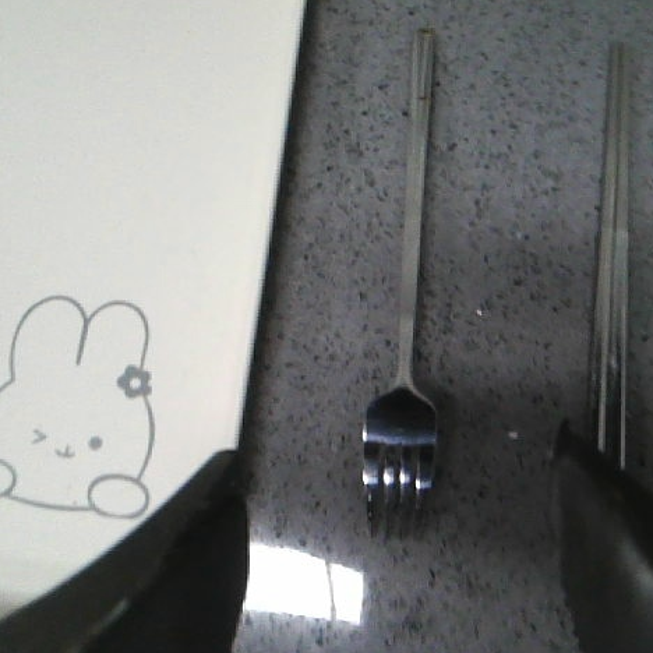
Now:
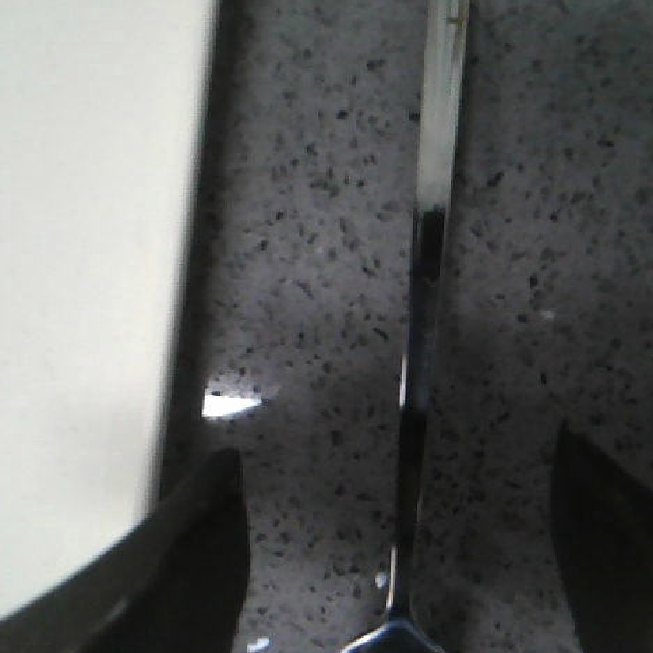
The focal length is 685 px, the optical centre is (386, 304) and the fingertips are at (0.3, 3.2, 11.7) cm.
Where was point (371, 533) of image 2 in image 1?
[385, 354]
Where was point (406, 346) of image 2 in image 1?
[403, 240]
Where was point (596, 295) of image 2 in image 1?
[513, 209]
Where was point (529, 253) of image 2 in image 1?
[473, 187]
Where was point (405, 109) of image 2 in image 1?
[399, 110]
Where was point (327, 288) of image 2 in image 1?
[356, 208]
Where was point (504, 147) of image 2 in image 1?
[456, 129]
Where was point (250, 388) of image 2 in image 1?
[311, 267]
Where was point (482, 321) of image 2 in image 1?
[448, 226]
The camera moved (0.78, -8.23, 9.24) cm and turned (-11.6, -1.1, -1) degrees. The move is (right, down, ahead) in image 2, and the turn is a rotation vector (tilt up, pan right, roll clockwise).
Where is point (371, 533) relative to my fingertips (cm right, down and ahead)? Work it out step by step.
In image 1: (385, 354)
Lens distortion: small
With the camera's turn undone = (385, 354) rotated by (11.6, 1.1, 1) degrees = (399, 215)
Disparity in y = 215 - 533 = -318 px
Pixels from centre = 215 - 304 = -89 px
Depth = (focal length × move down - pixels from centre × move ahead) / disparity = (685 × (-8.23) - (-89) × 9.24) / (-318) = (-5637.55 - (-822.36)) / (-318) = -4815.19 / (-318) = 15.1 cm
Right of the camera = (x - centre x) × depth / focal length = (371 - 386) × 15.1 / 685 = -0.3 cm
Down from the camera = (y - centre y) × depth / focal length = (533 - 304) × 15.1 / 685 = 5.0 cm
Offset = (right, down, depth) - fingertips = (-0.3, 5.0, 15.1) - (0.3, 3.2, 11.7) = (-0.6, 1.8, 3.4) cm
Between the fingers? no
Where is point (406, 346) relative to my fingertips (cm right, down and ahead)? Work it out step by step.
In image 1: (403, 240)
Lens distortion: small
With the camera's turn undone = (403, 240) rotated by (11.6, 1.1, 1) degrees = (420, 96)
Disparity in y = 96 - 346 = -250 px
Pixels from centre = 96 - 304 = -208 px
Depth = (focal length × move down - pixels from centre × move ahead) / disparity = (685 × (-8.23) - (-208) × 9.24) / (-250) = (-5637.55 - (-1921.92)) / (-250) = -3715.63 / (-250) = 14.9 cm
Right of the camera = (x - centre x) × depth / focal length = (406 - 386) × 14.9 / 685 = 0.4 cm
Down from the camera = (y - centre y) × depth / focal length = (346 - 304) × 14.9 / 685 = 0.9 cm
Offset = (right, down, depth) - fingertips = (0.4, 0.9, 14.9) - (0.3, 3.2, 11.7) = (0.1, -2.3, 3.2) cm
Between the fingers? no
